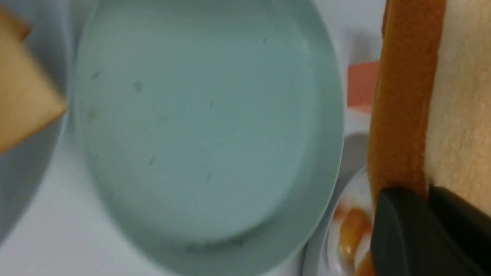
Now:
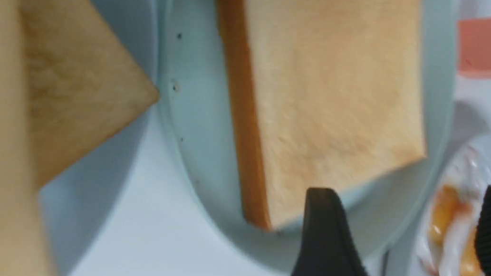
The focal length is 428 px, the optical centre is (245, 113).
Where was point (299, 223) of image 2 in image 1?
[207, 235]
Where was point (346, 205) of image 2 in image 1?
[256, 224]
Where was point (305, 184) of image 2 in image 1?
[203, 195]
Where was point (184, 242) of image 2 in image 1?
[97, 252]
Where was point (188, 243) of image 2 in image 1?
[101, 254]
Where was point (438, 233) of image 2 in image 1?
[347, 250]
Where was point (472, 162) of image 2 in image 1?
hidden
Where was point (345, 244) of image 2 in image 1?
on the gripper
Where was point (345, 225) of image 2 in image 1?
on the gripper
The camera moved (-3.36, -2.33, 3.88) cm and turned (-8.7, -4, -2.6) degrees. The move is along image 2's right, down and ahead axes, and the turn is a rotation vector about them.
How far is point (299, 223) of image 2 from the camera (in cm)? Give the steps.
In image 1: (207, 235)
Lens distortion: small
Without the rotation = (207, 235) rotated by (8.7, 4, 2.6) degrees = (234, 166)
Parallax in x = 234 - 299 = -65 px
Pixels from centre = 234 - 245 = -11 px
Depth = (focal length * move right - pixels from centre * move ahead) / parallax = (428 * (-3.36) - (-11) * 3.88) / (-65) = (-1438.08 - (-42.68)) / (-65) = -1395.4 / (-65) = 21.5 cm
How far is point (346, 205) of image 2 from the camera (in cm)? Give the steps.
In image 1: (256, 224)
Lens distortion: small
Without the rotation = (256, 224) rotated by (8.7, 4, 2.6) degrees = (282, 158)
Parallax in x = 282 - 346 = -64 px
Pixels from centre = 282 - 245 = 37 px
Depth = (focal length * move right - pixels from centre * move ahead) / parallax = (428 * (-3.36) - 37 * 3.88) / (-64) = (-1438.08 - 143.56) / (-64) = -1581.64 / (-64) = 24.7 cm
